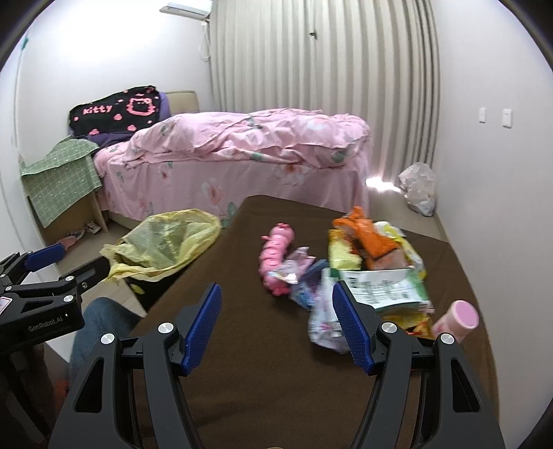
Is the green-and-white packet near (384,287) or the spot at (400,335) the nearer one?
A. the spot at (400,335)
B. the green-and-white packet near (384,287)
A

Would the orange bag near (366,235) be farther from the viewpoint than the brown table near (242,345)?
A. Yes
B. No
A

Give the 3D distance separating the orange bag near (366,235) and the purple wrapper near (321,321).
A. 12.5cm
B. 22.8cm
A

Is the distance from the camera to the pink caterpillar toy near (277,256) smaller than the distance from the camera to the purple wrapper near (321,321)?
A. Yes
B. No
B

